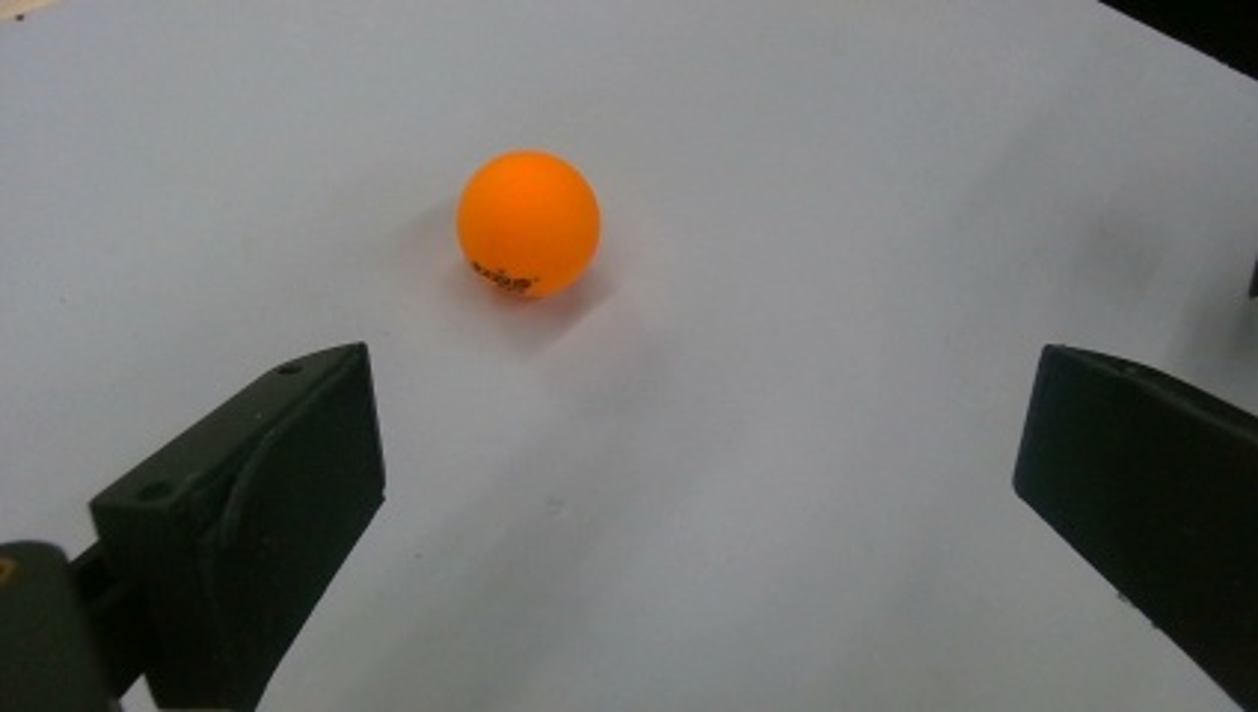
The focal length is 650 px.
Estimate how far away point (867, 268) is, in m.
0.224
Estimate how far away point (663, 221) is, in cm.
22.0
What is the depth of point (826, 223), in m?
0.231
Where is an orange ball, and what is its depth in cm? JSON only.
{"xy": [526, 203], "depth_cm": 16.7}
